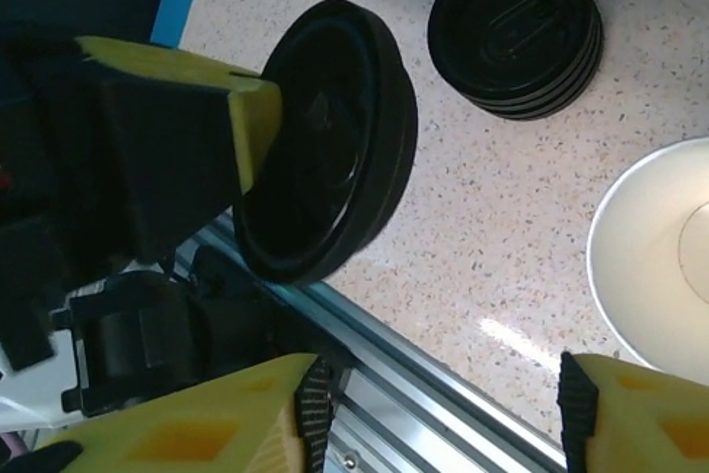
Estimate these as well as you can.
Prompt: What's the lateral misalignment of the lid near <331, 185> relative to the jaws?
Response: 1.3 in to the left

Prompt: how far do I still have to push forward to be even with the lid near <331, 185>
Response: About 3.4 in

